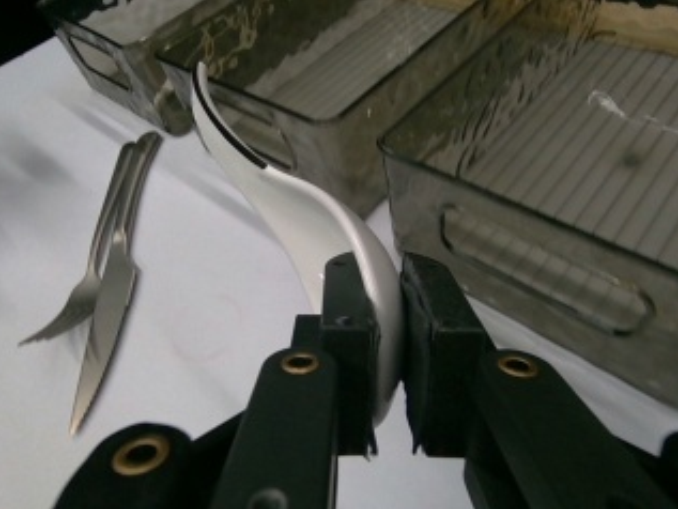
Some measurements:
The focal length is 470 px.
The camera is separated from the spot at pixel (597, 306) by 8.5 inches.
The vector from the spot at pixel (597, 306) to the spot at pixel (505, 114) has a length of 5.3 inches.
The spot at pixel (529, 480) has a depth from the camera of 2.0 inches.
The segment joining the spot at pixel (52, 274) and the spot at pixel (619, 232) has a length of 13.1 inches.
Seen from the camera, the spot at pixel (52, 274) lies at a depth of 11.6 inches.
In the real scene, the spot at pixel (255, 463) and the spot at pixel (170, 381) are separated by 8.0 inches, point to point.
